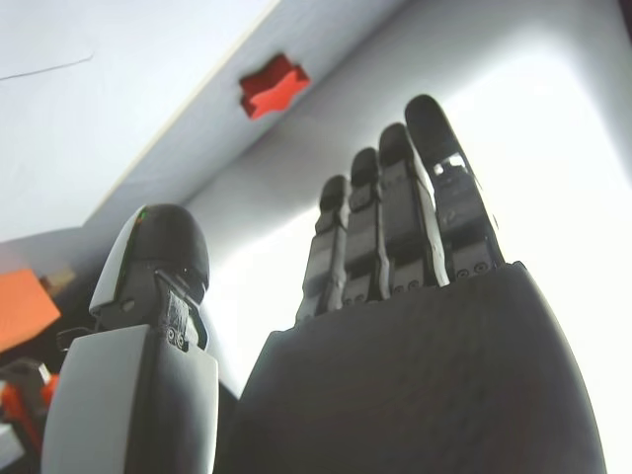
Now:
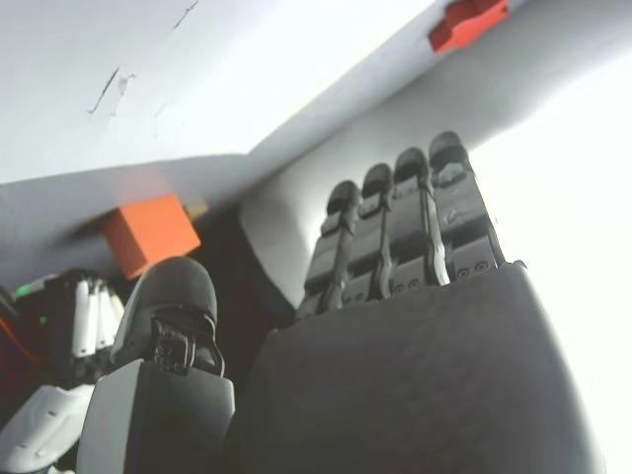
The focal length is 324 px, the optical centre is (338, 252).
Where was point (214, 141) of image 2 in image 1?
[25, 223]
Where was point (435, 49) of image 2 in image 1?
[250, 117]
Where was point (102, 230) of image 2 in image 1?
out of view
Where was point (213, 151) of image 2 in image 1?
[33, 230]
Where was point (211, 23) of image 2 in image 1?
out of view
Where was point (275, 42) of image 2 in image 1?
[22, 143]
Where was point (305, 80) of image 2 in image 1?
[101, 160]
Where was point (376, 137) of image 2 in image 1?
[240, 189]
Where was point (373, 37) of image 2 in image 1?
[157, 118]
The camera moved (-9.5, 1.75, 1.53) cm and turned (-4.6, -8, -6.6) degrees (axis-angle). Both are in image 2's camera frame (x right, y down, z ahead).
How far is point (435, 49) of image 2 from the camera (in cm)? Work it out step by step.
Match in image 1: (250, 117)
Lens distortion: small
With the camera's turn undone = (250, 117) rotated by (4.6, 8, 6.6) degrees = (312, 82)
Shift in x = 312 - 435 = -123 px
Pixels from centre = 312 - 338 = -26 px
Depth = (focal length * move right - pixels from centre * move ahead) / shift = (324 * (-9.5) - (-26) * 1.53) / (-123) = (-3078 - (-39.78)) / (-123) = -3038.22 / (-123) = 24.7 cm
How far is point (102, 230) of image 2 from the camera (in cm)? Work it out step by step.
Match in image 1: out of view, so can't triangulate
Estimated depth: about 32.2 cm
